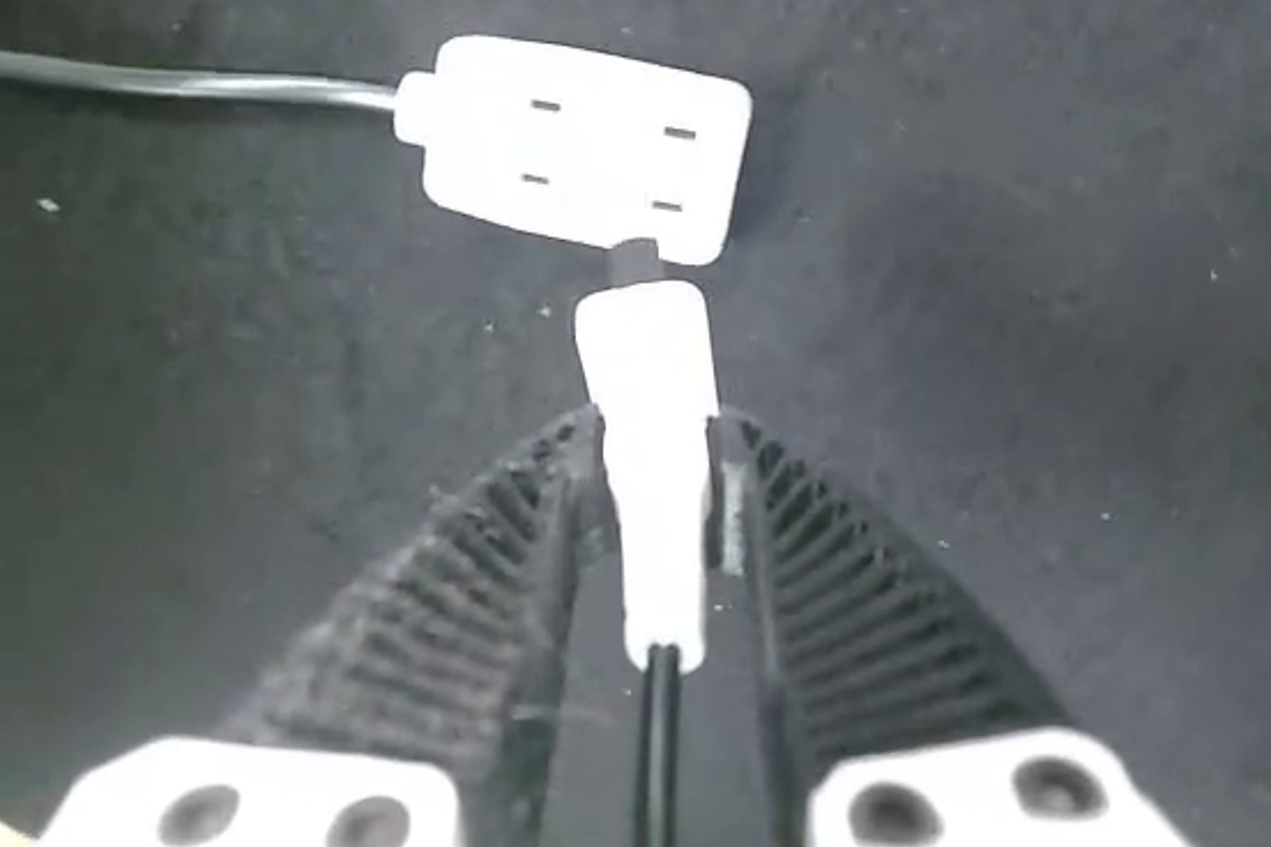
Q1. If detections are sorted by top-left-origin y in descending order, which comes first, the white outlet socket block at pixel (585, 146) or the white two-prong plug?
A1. The white two-prong plug.

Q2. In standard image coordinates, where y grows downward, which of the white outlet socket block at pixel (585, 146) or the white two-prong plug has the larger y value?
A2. The white two-prong plug.

